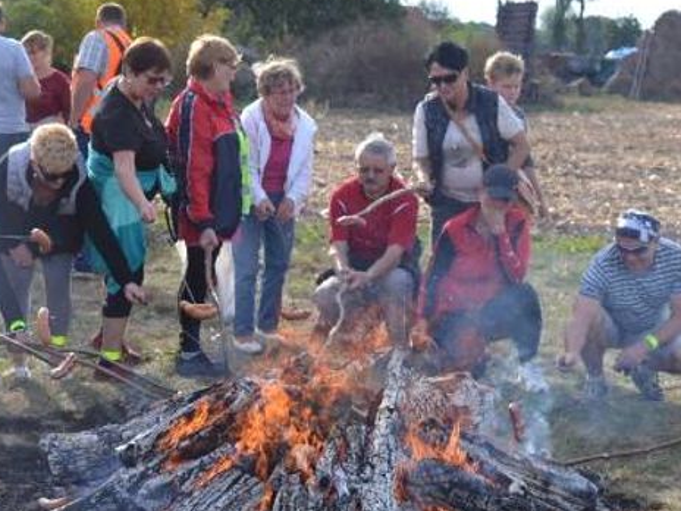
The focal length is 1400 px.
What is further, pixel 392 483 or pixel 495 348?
pixel 495 348

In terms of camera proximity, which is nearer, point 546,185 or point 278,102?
point 278,102

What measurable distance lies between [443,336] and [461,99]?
57.3 inches

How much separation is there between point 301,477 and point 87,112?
5280 mm

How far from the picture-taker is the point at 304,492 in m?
5.75

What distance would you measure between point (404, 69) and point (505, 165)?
27382mm

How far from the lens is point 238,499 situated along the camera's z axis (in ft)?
19.2

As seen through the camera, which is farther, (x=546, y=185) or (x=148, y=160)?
(x=546, y=185)

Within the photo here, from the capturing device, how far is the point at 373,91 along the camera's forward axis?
35578 millimetres

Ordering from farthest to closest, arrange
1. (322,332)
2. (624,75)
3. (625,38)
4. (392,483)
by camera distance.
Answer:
(625,38) > (624,75) > (322,332) > (392,483)

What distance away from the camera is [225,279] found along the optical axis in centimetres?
919

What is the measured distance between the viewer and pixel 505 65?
30.6ft

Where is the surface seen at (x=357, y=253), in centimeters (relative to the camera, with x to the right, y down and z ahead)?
(10, -1, 875)

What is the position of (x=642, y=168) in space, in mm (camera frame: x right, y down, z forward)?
(4671, -1343, 21977)

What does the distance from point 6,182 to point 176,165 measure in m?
1.05

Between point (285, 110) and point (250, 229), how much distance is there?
78 centimetres

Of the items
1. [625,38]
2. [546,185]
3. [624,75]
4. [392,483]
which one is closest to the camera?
[392,483]

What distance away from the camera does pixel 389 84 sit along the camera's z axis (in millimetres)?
35603

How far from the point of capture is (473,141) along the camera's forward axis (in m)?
8.66

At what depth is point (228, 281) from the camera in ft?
30.1

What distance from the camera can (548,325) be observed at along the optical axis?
1019cm

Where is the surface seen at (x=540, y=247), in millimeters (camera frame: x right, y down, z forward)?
(1923, -73, 13545)

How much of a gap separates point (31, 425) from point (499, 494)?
9.79ft
